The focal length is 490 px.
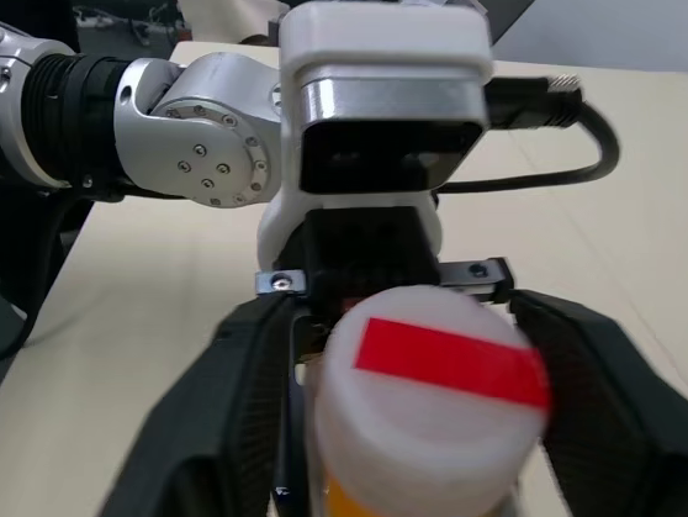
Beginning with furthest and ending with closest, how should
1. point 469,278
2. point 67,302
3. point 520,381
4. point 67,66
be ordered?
point 67,302
point 67,66
point 469,278
point 520,381

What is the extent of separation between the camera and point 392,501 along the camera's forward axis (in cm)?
7.6

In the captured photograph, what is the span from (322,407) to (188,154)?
160 millimetres

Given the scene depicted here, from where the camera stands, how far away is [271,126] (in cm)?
20.2

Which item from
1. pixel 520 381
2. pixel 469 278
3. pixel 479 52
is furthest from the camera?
pixel 469 278

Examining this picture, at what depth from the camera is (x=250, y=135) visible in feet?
0.66

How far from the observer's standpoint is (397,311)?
0.09 meters

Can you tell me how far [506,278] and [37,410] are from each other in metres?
0.24

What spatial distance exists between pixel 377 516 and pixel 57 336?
261 millimetres

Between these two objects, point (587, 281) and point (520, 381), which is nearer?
point (520, 381)

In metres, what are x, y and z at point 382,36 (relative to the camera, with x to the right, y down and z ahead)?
(0.008, -0.046, 0.100)

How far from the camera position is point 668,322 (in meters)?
0.33

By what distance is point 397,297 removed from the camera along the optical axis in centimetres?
9.1

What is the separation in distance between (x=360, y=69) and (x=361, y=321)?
0.05 m

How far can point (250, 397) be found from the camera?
2.90 inches

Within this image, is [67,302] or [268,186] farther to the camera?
[67,302]

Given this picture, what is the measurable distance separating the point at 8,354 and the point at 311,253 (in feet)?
0.81

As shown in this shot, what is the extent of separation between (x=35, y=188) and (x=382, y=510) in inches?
9.38

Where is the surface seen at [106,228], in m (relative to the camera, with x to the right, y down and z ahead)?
(-0.172, -0.021, 0.355)

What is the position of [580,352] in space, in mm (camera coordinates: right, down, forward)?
(36, 14, 74)

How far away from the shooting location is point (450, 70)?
0.340 ft

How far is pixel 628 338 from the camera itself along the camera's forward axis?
7.4cm

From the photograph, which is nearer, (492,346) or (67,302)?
(492,346)
